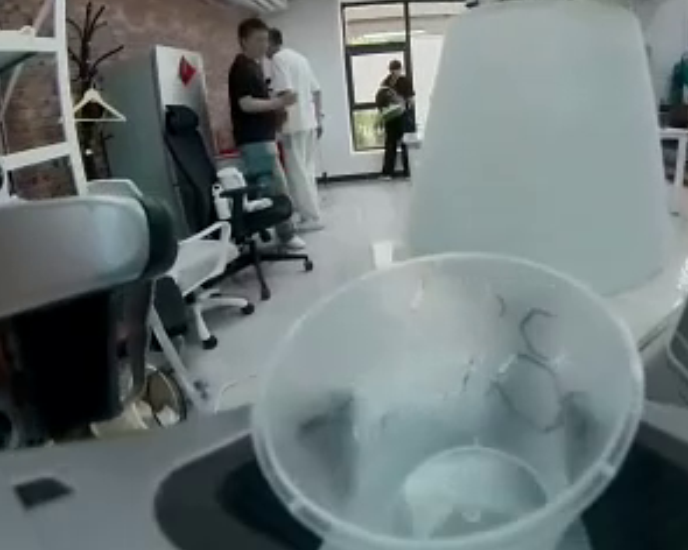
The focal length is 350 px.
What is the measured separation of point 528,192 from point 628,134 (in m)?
0.067

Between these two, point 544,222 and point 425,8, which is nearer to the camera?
point 544,222

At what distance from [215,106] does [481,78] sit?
411.8 cm

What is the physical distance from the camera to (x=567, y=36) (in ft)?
0.433

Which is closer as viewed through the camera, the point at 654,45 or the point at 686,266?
the point at 686,266

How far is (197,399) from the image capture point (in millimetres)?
1252

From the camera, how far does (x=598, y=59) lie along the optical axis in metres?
0.130

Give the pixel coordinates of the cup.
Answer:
(448, 422)

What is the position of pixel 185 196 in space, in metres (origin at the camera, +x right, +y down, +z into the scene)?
(-1.037, -0.471, 2.280)

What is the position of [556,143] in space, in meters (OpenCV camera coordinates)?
(0.108, -0.068, 0.152)

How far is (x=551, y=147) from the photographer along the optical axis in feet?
0.506

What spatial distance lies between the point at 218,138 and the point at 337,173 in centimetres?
194.7

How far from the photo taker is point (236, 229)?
2.106 m

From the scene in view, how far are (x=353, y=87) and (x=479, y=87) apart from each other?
204.57 inches

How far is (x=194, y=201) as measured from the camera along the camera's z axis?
222.9 cm

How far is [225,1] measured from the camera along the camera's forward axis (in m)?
3.573

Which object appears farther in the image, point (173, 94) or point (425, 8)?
point (425, 8)

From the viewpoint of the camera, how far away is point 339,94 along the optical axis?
4671 millimetres
